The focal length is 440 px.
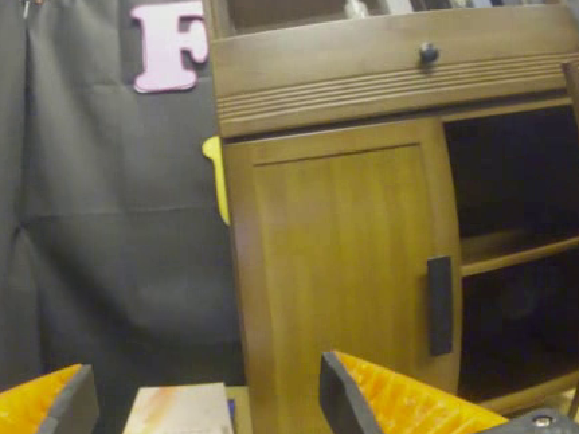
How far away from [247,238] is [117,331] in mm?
701

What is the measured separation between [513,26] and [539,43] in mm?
50

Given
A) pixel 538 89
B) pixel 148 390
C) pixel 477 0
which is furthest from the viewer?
pixel 148 390

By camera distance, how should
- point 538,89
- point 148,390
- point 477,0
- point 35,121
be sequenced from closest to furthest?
point 538,89 → point 477,0 → point 148,390 → point 35,121

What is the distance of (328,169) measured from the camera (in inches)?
20.99

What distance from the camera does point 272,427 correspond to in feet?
1.79

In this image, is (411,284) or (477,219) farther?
(477,219)

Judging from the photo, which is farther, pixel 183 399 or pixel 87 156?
pixel 87 156

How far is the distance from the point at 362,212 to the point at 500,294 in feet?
1.98

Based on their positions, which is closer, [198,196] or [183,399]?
[183,399]

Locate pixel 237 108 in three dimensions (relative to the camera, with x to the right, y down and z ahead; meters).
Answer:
(-0.065, -0.159, 0.533)

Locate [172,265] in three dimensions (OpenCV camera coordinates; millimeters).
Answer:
(-295, 147, 1072)

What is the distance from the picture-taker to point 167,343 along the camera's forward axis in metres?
1.06

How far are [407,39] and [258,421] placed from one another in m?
0.63

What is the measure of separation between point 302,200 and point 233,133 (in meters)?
0.13

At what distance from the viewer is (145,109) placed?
111.6 cm

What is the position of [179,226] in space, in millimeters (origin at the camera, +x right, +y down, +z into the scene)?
(-283, 31, 1088)

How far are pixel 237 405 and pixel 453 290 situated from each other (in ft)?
1.96

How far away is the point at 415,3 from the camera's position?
886mm

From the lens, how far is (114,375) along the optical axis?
1.02m

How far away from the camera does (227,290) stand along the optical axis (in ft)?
3.59

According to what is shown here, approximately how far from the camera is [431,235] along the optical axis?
20.96 inches

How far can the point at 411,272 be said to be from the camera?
0.53 meters
